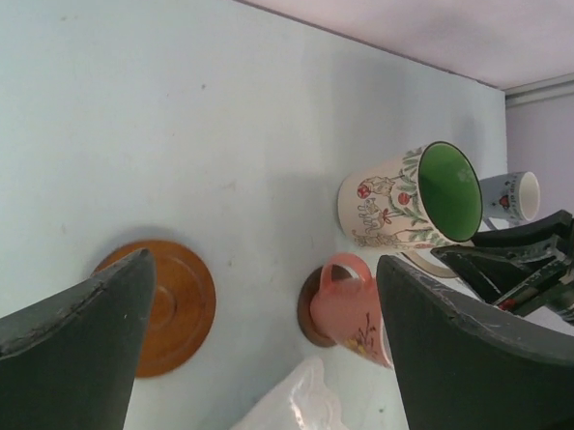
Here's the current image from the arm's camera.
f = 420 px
The correct sideways move for the gripper to avoid the coaster seen at (182,317) is to the right.
Since the coaster seen at (182,317) won't move, the mug seen at (409,203) must go to the left in the image to meet it.
Along the image's vertical axis, the mug seen at (409,203) is displaced from the coaster seen at (182,317) in this direction: up.
